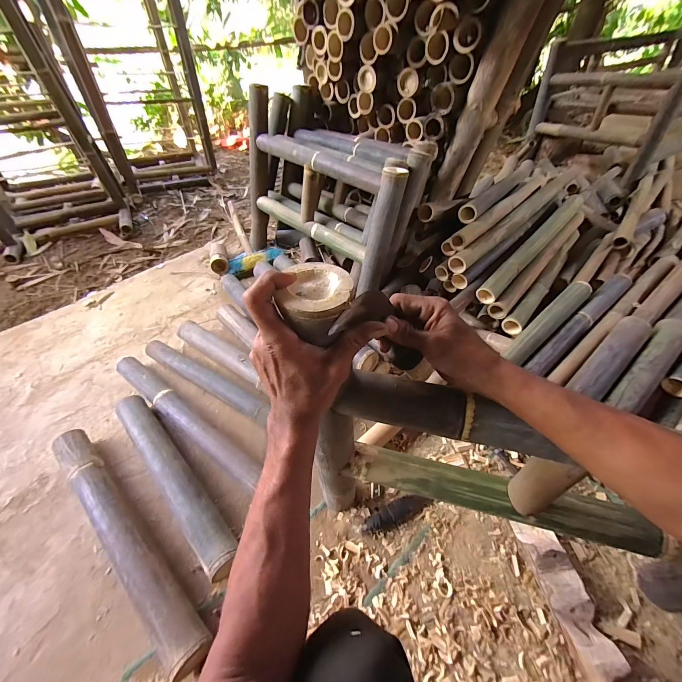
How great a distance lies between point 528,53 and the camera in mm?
907

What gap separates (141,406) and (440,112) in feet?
4.10

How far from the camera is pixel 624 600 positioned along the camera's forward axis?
60.0 centimetres

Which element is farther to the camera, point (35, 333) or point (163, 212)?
point (163, 212)

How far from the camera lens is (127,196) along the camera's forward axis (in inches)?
86.86

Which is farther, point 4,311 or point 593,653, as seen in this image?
point 4,311

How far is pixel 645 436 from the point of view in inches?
10.76

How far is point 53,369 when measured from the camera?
106.3 centimetres

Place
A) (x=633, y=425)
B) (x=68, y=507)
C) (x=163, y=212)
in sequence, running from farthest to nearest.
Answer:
(x=163, y=212) → (x=68, y=507) → (x=633, y=425)

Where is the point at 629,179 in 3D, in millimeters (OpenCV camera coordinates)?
(1421, -793, 1584)

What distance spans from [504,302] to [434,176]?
1.795ft

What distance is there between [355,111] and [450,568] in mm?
1441

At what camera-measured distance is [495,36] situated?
854mm

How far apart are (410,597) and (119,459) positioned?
30.06 inches

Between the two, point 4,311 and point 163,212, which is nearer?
point 4,311

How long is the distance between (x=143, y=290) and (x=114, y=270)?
25.49 inches

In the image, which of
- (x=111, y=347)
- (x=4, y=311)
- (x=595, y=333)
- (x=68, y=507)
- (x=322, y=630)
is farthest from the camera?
(x=4, y=311)

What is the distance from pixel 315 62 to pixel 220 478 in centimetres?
143.0

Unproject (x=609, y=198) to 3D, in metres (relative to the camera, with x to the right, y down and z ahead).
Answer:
(1.238, -0.657, 1.483)

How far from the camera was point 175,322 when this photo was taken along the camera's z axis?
3.940 ft

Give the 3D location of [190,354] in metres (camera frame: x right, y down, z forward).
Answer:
(-0.499, 0.045, 1.067)

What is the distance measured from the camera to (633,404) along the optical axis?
0.77 meters

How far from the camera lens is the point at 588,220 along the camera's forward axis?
1.45 m
